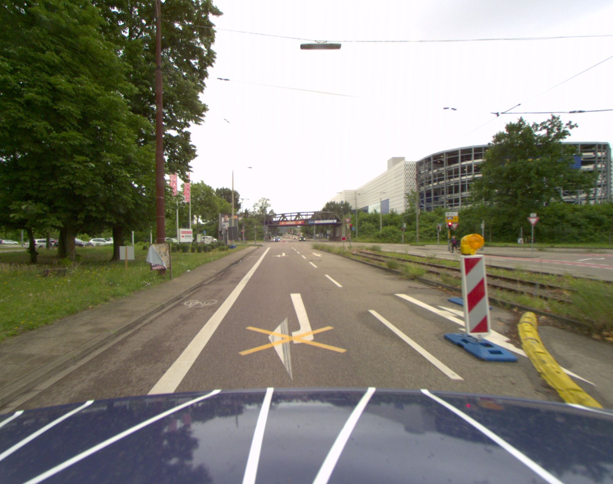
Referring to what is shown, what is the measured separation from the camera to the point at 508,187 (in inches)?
2196

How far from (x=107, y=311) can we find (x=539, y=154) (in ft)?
222

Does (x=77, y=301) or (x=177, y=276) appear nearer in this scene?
(x=77, y=301)

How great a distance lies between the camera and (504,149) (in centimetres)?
5681

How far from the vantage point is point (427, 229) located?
211 feet

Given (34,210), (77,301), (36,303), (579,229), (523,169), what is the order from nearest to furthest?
(36,303) < (77,301) < (34,210) < (523,169) < (579,229)

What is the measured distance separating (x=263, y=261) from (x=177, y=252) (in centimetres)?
1146

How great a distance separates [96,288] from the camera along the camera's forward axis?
24.4 ft

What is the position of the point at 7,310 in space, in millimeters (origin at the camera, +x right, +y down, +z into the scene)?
(-5969, 1361, 5282)

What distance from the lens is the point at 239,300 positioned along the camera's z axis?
792 cm

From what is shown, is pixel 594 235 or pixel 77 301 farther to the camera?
pixel 594 235

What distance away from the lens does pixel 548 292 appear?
10.0 metres

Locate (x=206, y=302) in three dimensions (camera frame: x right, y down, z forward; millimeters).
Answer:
(-2735, 1609, 7781)

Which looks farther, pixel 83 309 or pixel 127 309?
pixel 127 309

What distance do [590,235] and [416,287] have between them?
59.8 metres

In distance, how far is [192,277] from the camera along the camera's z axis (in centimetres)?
1157

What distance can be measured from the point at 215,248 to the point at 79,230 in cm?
2220

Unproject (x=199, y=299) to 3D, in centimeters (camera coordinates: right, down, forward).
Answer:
(-307, 160, 811)

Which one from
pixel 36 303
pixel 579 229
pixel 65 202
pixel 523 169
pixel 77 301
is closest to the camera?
pixel 36 303

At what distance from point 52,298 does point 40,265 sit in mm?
13393

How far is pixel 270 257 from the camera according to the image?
2362cm

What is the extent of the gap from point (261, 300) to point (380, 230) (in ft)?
202

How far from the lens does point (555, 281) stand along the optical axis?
1172cm
